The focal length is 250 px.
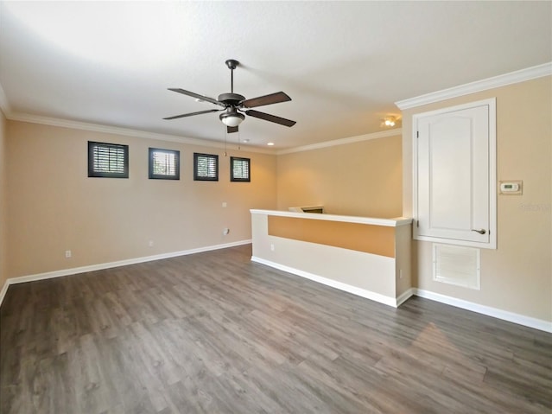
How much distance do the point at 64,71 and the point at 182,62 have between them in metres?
1.32

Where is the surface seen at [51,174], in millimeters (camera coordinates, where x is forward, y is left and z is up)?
(4337, 3905, 569)

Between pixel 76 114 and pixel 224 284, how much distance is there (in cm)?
367

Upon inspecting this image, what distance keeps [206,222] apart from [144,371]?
4.40m

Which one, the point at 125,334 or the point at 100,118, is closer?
the point at 125,334

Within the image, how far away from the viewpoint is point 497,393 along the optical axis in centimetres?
181

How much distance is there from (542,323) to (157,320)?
4.17 m

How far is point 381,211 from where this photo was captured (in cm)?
548

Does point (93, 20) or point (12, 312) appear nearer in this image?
point (93, 20)

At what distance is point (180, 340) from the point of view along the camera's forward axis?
8.13 feet

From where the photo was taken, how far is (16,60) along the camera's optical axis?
7.92 ft

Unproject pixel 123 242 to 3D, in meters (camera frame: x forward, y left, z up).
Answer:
(5.09, 3.12, -0.72)

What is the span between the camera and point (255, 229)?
5.27 metres

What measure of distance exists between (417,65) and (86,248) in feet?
19.3

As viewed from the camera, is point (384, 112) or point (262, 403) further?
point (384, 112)

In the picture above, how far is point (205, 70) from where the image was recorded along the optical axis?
2636 millimetres

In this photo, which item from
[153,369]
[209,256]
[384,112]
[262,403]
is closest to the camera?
[262,403]

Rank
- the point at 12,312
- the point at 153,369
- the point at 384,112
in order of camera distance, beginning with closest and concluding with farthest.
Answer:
the point at 153,369 → the point at 12,312 → the point at 384,112

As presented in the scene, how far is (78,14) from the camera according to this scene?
5.93 feet

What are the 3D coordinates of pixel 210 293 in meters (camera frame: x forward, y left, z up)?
(3.63, 0.95, -1.26)

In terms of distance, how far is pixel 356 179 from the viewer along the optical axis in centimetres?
589

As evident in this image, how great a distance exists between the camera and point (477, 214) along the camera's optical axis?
3004mm

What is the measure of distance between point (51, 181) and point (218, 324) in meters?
4.02
